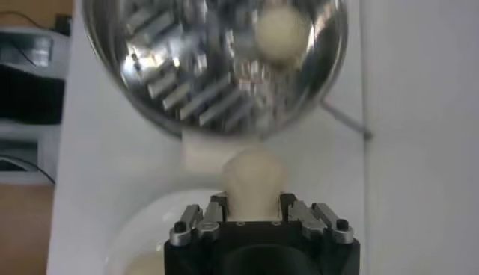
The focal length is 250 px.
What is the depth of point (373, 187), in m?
0.513
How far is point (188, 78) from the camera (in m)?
0.325
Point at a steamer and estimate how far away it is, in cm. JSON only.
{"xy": [195, 89], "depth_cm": 32.6}
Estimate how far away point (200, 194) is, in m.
0.439
